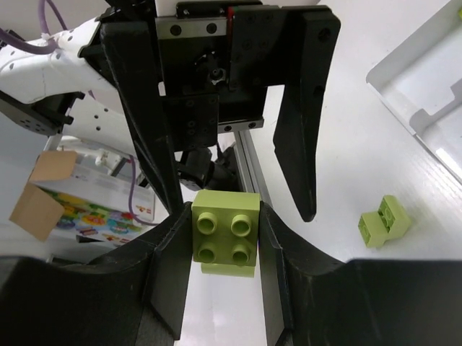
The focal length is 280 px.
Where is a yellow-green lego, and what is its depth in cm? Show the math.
Pixel: (225, 216)
Edge pixels: (221, 264), (226, 192)
Size in pixels = sqrt((226 - 221)**2 + (264 - 192)**2) = 72 px
True size ~ 3.4 cm
Depth = focal length * true size / size in pixels = 280 * 3.4 / 72 = 13.2 cm
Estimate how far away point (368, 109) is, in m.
0.430
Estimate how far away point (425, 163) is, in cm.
33.5
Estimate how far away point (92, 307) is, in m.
0.050
